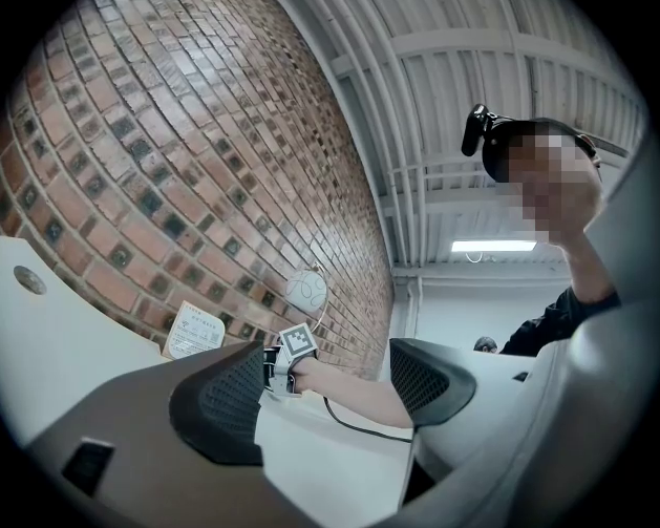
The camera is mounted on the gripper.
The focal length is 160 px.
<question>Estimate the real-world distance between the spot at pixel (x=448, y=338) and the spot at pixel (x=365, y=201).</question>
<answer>269 centimeters</answer>
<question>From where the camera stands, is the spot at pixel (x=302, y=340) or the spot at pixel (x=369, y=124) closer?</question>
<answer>the spot at pixel (x=302, y=340)</answer>
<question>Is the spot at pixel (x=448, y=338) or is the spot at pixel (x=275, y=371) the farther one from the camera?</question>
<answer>the spot at pixel (x=448, y=338)</answer>
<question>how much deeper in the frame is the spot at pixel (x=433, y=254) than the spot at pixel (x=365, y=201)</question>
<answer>134 centimeters</answer>
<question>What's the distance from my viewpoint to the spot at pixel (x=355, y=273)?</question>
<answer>116 centimeters</answer>
